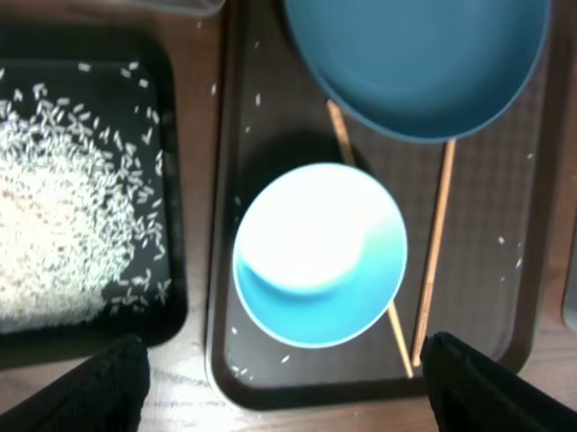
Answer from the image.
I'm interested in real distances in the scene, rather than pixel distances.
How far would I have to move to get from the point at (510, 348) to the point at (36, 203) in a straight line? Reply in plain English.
The point at (36, 203) lies at a distance from the point at (510, 348) of about 40.7 centimetres.
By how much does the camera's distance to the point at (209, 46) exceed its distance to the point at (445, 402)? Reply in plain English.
Subtracting the depth of the point at (445, 402) from that of the point at (209, 46) gives 17.3 centimetres.
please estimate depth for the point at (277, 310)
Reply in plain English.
The point at (277, 310) sits 27.4 centimetres from the camera.
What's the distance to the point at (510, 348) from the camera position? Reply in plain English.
Seen from the camera, the point at (510, 348) lies at a depth of 36.5 centimetres.
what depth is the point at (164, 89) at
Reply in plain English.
In camera coordinates, the point at (164, 89) has a depth of 25.3 centimetres.
